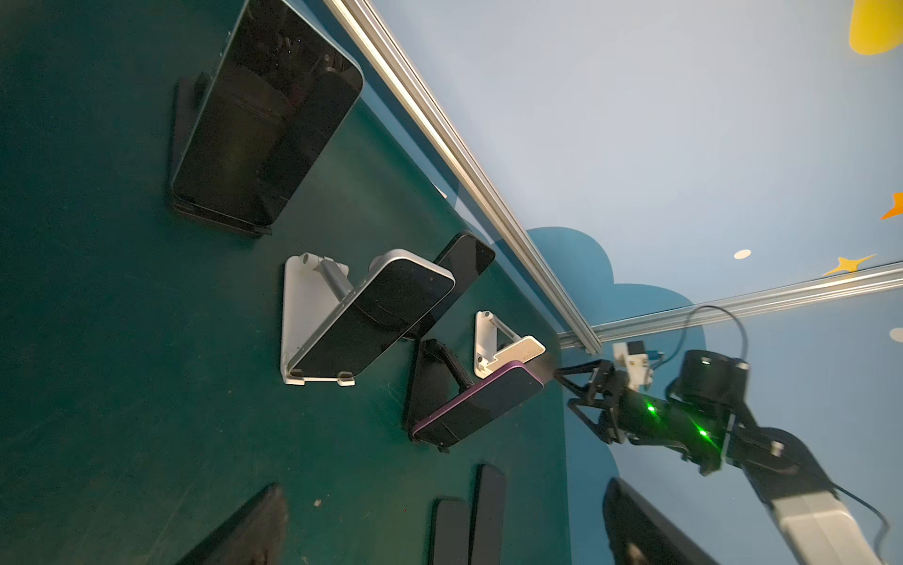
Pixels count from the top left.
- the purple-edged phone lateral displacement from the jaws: right by 0.041 m
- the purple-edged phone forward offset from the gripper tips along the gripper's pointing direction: 0.201 m
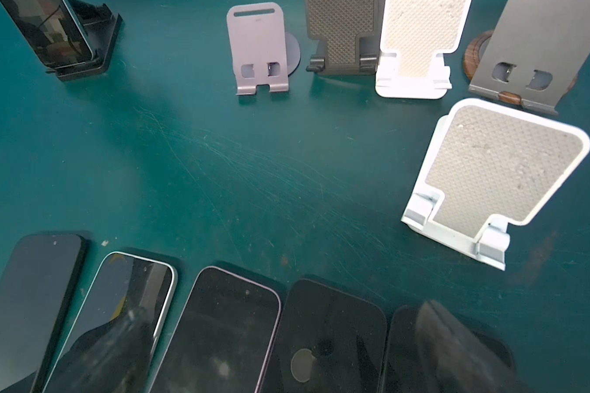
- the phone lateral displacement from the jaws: left by 0.264 m
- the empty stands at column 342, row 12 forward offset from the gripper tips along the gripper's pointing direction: 0.240 m
